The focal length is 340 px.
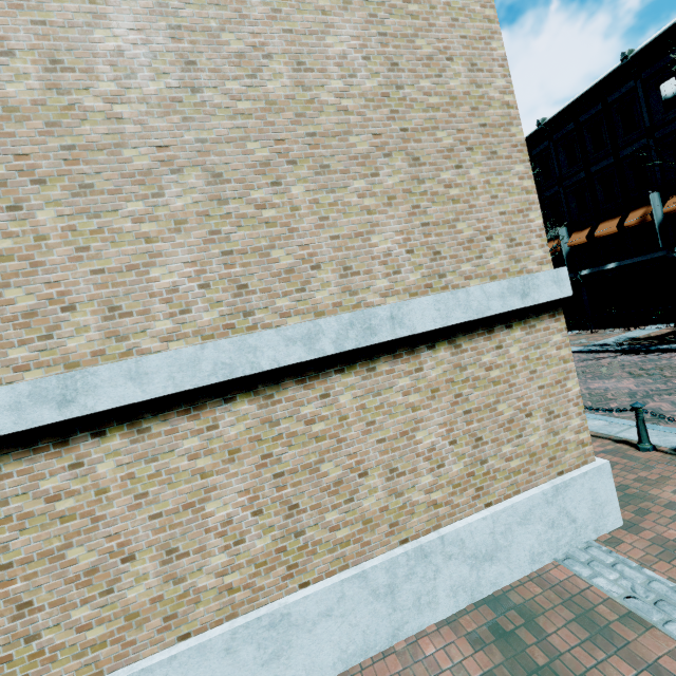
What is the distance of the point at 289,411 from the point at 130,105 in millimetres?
3353

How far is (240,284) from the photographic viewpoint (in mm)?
3432

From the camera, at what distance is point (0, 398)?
277 cm

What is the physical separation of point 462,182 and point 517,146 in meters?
1.06

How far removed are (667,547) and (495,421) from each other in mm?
2434

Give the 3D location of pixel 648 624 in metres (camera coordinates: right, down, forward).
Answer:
(2.94, 2.72, 3.20)

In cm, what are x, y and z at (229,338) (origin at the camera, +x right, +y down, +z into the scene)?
(-105, 1, 328)

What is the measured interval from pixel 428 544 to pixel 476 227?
3.78m

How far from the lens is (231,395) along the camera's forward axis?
3.36 m

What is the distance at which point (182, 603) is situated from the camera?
10.3 ft

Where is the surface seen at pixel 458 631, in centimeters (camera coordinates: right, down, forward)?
(127, 309, 356)

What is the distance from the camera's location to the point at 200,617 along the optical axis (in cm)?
318

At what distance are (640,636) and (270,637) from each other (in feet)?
11.3

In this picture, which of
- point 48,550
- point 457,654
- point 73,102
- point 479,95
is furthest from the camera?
point 479,95

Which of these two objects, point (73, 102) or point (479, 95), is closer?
point (73, 102)

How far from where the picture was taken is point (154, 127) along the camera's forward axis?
3287 mm

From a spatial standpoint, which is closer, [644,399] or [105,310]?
[105,310]

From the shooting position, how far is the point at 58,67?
309cm

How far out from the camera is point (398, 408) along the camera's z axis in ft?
12.6

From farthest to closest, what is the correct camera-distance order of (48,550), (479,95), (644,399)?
(644,399) → (479,95) → (48,550)

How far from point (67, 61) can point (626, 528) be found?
8174 millimetres

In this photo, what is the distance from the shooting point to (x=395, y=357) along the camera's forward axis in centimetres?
386
